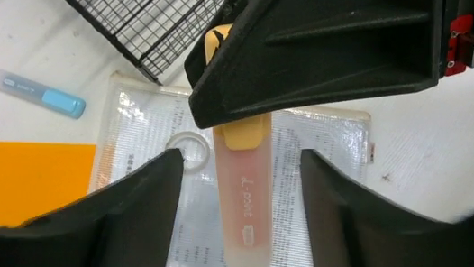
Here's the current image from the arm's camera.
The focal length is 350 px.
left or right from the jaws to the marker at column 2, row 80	Left
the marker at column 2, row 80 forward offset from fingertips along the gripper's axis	21.9 cm
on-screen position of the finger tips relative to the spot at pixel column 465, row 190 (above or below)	Above
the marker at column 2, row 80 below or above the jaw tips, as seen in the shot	Above
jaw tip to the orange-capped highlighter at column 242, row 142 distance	1.1 cm
